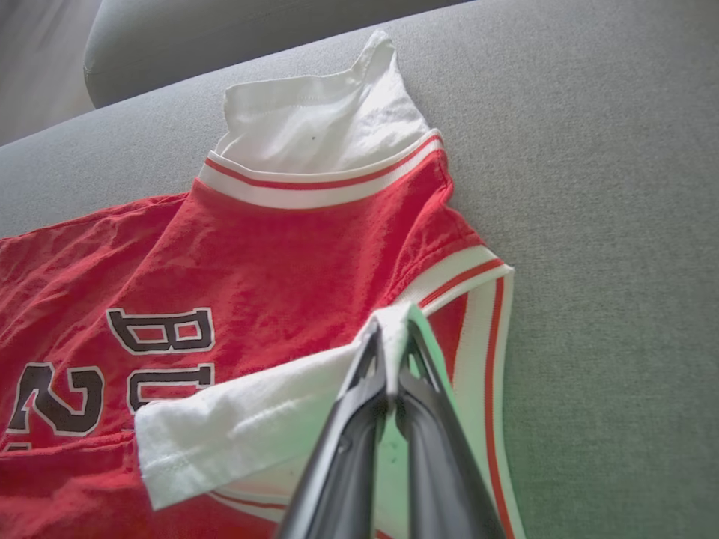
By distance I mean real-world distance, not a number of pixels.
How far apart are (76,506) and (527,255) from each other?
260mm

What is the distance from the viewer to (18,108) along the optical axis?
138.1 centimetres

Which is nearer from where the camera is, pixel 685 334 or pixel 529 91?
pixel 685 334

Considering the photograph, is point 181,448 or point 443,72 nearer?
point 181,448

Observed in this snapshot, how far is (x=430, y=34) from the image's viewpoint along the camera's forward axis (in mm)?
283

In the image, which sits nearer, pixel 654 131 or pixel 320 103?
pixel 654 131

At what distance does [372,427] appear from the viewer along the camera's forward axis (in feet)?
0.243

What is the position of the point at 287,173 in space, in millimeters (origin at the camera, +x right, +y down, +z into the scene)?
(-43, -57, 226)

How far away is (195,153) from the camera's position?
0.958 feet

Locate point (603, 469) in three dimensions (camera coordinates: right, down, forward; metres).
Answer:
(0.096, 0.079, 0.138)

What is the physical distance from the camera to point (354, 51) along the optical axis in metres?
0.283

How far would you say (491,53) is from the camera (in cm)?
25.3

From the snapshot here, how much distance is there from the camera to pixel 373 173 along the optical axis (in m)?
0.207

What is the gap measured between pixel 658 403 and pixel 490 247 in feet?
0.318

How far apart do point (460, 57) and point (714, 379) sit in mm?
243

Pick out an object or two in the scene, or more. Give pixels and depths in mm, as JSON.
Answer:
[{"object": "jersey", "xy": [326, 239], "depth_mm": 207}, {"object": "white sleeve", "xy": [393, 321], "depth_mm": 101}]

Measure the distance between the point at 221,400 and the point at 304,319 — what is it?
67 millimetres

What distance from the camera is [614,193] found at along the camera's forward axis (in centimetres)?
18.1
